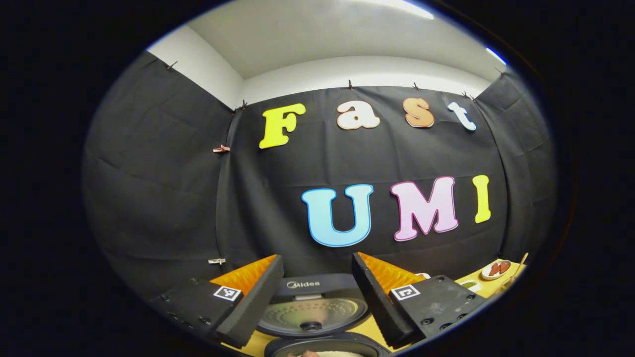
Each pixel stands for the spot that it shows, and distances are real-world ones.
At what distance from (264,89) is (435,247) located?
1857 millimetres

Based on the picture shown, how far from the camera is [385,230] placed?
0.630 m

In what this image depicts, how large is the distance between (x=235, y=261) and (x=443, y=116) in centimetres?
160.9

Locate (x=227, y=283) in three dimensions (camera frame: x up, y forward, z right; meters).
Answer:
(-0.080, 0.074, -0.063)

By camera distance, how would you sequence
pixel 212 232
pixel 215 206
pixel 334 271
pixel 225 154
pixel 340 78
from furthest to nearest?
pixel 340 78 → pixel 225 154 → pixel 215 206 → pixel 212 232 → pixel 334 271

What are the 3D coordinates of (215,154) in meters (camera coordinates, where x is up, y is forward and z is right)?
(0.201, 0.849, -0.670)

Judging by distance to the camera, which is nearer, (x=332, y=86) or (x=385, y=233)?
(x=385, y=233)

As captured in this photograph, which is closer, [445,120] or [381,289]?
[381,289]

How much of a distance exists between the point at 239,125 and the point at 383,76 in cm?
122.5

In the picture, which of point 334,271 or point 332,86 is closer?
point 334,271

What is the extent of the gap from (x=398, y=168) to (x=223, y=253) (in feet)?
3.487

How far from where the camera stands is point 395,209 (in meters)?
0.648

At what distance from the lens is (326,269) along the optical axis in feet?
2.008

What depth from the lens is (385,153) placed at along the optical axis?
736mm

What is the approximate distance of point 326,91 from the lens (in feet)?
3.110

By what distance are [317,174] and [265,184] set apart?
0.940 feet

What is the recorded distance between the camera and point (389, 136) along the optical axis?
0.761 meters

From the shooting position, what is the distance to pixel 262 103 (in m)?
1.022

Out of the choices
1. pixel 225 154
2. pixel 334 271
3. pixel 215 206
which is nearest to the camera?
pixel 334 271

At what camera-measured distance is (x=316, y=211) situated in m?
0.708

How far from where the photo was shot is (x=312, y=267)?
24.50 inches

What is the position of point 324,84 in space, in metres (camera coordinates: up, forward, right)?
(0.886, 1.037, 0.046)

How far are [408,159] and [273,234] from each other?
2.591ft
